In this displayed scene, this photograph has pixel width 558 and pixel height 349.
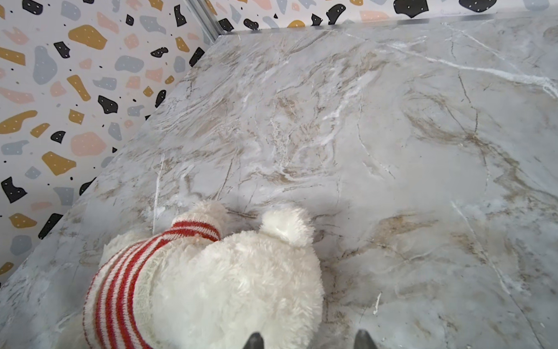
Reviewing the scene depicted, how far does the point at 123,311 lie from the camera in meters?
0.255

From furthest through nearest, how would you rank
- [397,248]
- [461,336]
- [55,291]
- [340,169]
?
[55,291], [340,169], [397,248], [461,336]

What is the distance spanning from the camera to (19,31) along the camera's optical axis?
57.1 cm

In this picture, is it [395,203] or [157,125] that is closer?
[395,203]

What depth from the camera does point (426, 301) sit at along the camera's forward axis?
0.225 m

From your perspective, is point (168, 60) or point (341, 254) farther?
point (168, 60)

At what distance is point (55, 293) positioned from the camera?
0.475 metres

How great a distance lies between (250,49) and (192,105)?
173mm

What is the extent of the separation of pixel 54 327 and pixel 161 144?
312 mm

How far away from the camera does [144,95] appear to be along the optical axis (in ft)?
2.400

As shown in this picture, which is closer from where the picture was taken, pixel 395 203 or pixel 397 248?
pixel 397 248

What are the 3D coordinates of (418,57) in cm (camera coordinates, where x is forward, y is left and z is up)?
(39.1, -20.1, 15.7)

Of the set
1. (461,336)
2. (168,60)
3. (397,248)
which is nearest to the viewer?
(461,336)

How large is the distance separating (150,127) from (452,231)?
0.611 meters

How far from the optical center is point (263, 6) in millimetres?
660

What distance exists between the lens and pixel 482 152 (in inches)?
10.71

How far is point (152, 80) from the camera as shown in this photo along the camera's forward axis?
2.423 ft

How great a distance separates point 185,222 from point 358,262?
7.33 inches

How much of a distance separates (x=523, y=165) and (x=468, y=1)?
0.296 m

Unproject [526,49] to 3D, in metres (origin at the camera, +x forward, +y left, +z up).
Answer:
(0.314, -0.299, 0.141)

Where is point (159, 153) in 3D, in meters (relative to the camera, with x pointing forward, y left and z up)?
(0.572, 0.225, 0.036)

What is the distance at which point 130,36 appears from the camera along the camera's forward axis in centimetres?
68.8

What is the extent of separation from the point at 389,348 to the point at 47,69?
0.733 meters
